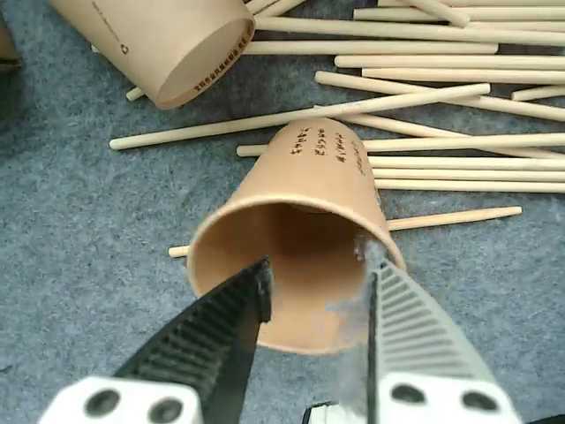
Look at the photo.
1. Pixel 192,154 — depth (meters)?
Roughly 0.217 meters.
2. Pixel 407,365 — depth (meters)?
Roughly 0.085 meters.
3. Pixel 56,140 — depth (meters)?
Roughly 0.224 meters.
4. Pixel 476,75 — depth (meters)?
Roughly 0.186 meters.
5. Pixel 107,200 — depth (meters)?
Roughly 0.230 meters.
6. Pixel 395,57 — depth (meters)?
Roughly 0.189 meters.
